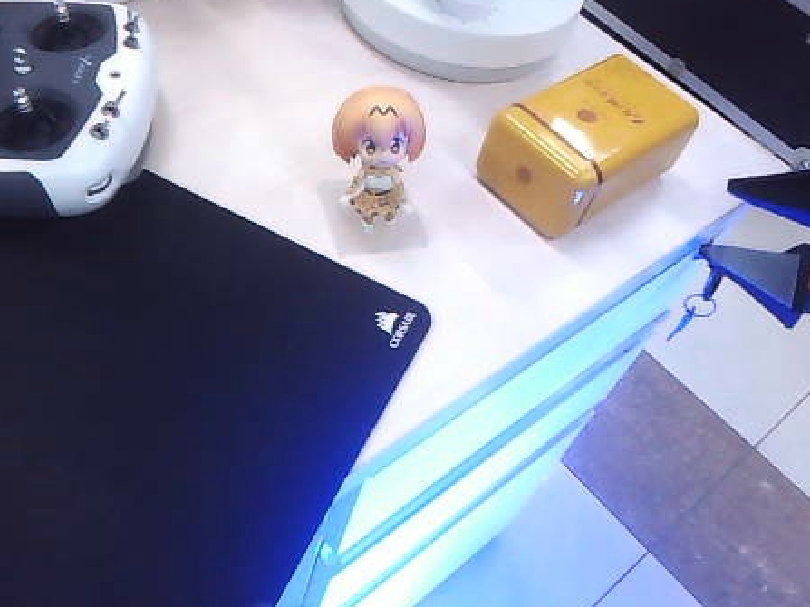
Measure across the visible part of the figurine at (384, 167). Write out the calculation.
Physical size ≈ 8.5 cm
Endpoints: (371, 88), (393, 220)
Apparent size = √((393 - 371)² + (220 - 88)²) = 134 px
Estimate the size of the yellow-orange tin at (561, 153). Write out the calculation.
Physical size ≈ 14.7 cm
Endpoints: (497, 194), (668, 87)
Apparent size = √((668 - 497)² + (194 - 87)²) = 202 px
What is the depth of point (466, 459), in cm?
65.2
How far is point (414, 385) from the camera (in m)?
0.472
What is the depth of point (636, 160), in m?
0.549
